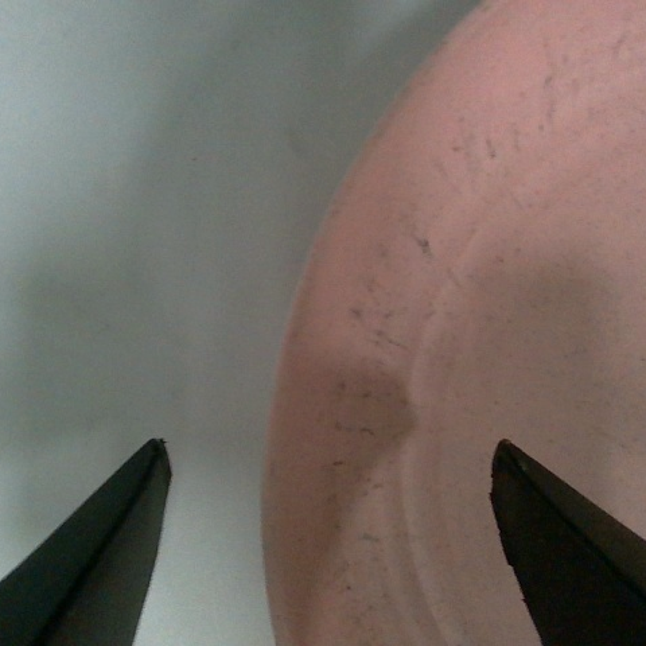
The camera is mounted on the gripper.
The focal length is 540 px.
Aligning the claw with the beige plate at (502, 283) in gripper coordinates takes 42 mm to the right and 20 mm up.
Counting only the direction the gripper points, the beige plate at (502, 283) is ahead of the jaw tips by 28 mm.
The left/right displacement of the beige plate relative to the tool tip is 42 mm to the right.
